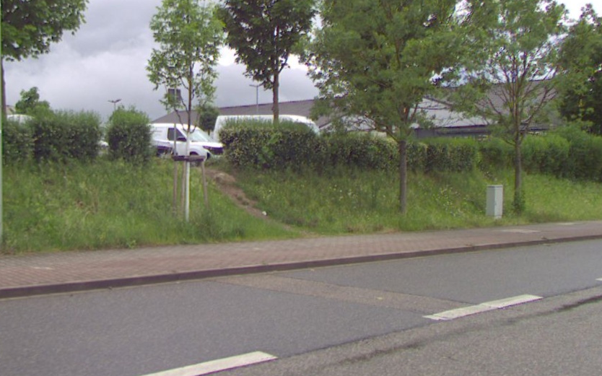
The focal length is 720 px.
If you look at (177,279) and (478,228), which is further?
(478,228)

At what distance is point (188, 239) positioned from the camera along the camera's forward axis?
14802mm

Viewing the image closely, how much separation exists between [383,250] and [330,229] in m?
4.39

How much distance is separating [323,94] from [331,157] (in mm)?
4767

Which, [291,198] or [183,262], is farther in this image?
[291,198]

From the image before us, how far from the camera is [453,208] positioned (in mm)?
27391

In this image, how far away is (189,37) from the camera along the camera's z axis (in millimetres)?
15406

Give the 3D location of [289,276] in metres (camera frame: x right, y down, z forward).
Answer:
(-0.20, 1.35, 11.50)

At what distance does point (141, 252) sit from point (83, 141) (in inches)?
246

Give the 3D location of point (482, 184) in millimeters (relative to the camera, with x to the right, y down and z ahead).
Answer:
(7680, -144, 33367)

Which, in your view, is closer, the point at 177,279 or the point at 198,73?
the point at 177,279

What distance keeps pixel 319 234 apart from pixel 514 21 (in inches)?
588

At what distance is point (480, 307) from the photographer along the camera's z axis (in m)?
10.0

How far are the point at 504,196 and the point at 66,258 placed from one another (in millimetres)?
24637

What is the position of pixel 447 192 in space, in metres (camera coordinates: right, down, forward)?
(5.52, 0.17, 29.56)

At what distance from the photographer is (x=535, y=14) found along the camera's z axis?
28610mm

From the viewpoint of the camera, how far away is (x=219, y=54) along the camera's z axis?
17019mm

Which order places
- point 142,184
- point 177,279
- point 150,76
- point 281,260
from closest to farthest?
1. point 177,279
2. point 281,260
3. point 150,76
4. point 142,184

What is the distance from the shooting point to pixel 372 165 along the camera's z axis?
28469 mm

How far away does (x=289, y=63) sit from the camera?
26.1 meters

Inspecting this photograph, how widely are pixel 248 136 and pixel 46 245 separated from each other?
10.6m

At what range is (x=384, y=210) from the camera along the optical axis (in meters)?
23.6

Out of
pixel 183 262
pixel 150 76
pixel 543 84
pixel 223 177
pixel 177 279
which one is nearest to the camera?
pixel 177 279
